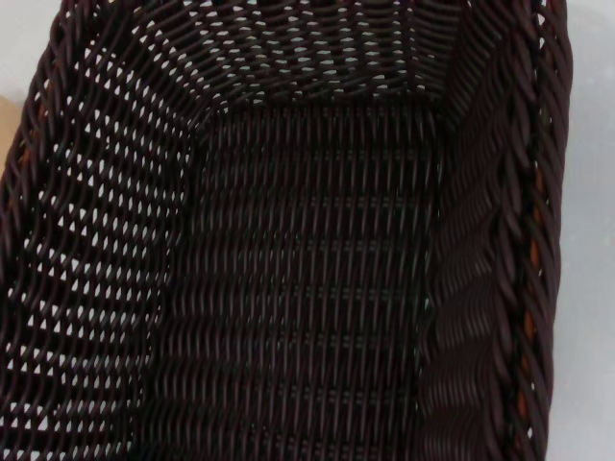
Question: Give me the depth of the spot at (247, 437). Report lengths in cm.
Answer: ~26.7 centimeters.

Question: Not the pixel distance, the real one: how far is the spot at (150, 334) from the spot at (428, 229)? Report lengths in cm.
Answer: ~14.8 centimeters.

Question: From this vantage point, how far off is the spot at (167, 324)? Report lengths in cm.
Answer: ~29.8 centimeters.

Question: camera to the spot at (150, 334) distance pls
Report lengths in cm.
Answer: ~29.6 centimeters.

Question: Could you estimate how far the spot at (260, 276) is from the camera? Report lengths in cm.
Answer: ~29.1 centimeters.

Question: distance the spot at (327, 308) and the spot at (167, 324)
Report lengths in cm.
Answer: ~8.5 centimeters.

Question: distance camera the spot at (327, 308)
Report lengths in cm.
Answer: ~27.5 centimeters.

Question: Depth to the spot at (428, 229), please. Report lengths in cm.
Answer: ~27.3 centimeters.

